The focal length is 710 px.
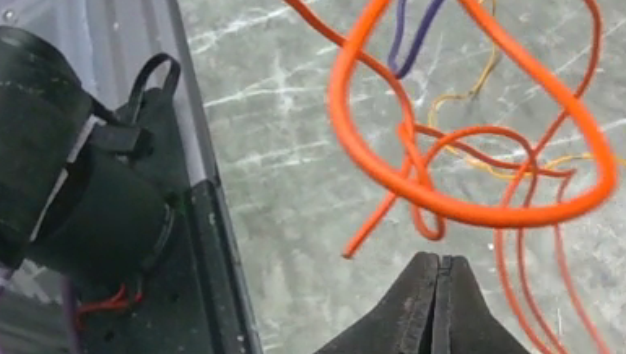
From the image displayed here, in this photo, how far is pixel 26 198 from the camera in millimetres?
307

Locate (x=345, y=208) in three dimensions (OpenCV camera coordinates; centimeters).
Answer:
(1.8, 1.6, 35.4)

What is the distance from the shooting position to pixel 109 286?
1.259ft

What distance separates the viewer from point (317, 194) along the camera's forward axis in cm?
36.8

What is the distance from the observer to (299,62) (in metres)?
0.423

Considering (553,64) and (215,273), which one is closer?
(553,64)

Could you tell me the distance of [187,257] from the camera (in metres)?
0.379

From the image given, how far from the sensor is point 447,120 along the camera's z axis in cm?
34.7

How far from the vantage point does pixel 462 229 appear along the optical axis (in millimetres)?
313

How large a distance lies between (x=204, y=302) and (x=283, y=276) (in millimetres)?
40

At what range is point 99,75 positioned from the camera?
1.687 ft

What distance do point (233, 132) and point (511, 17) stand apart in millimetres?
171

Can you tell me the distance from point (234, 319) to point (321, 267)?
0.048 meters

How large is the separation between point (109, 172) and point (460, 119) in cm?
16.8

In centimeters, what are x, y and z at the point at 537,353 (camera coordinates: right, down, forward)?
(8.9, 7.1, 26.9)

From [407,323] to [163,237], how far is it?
295 millimetres

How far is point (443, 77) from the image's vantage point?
1.185ft

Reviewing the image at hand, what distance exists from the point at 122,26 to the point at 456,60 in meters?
0.266

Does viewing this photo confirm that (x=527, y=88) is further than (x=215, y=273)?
No

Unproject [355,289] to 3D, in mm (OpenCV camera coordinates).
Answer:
(21, 52, 329)
